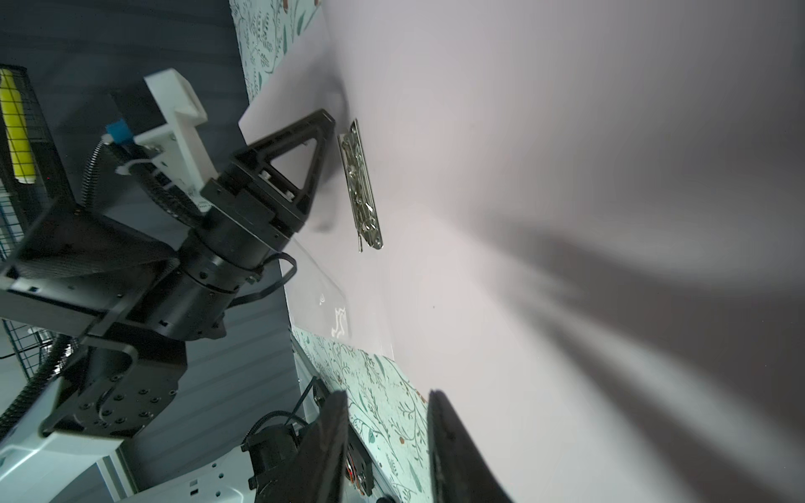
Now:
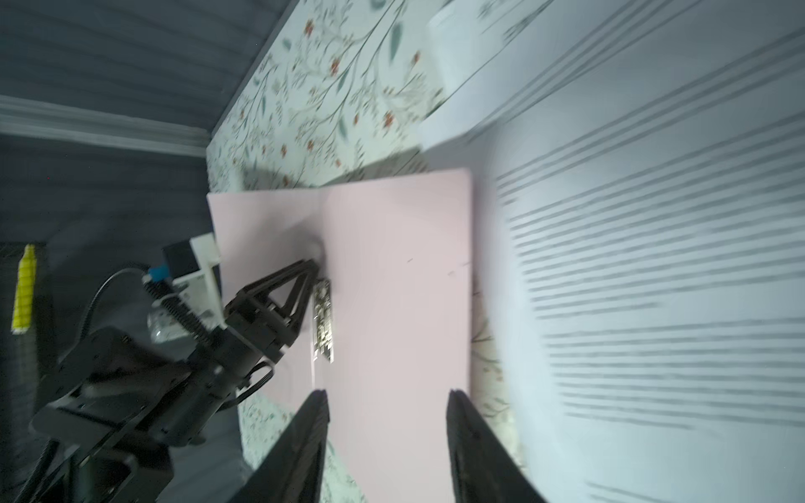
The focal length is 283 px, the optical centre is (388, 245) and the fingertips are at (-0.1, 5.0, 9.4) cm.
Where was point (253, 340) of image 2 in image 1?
[244, 221]
